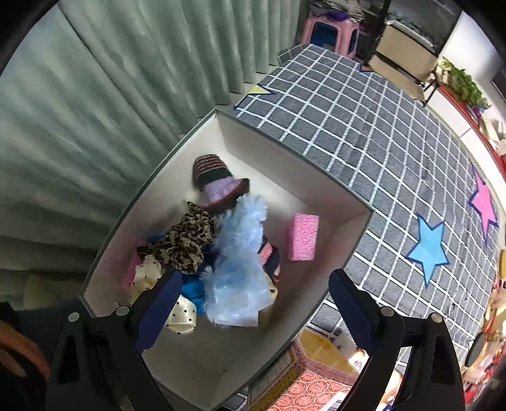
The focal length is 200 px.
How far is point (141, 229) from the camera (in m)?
0.209
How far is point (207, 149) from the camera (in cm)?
23.6
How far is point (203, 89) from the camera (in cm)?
74.1
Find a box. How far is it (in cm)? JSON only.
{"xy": [201, 368], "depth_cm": 20.1}
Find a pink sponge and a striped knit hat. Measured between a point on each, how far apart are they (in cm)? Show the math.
Pink sponge: at (303, 229), depth ~ 18.9 cm
Striped knit hat: at (213, 179), depth ~ 22.5 cm
Offset in the image plane ~ 11.2 cm
Depth offset = 22.5 - 18.9 = 3.6 cm
Total distance = sqrt(offset in the image plane**2 + depth offset**2) = sqrt(11.2**2 + 3.6**2) = 11.8 cm
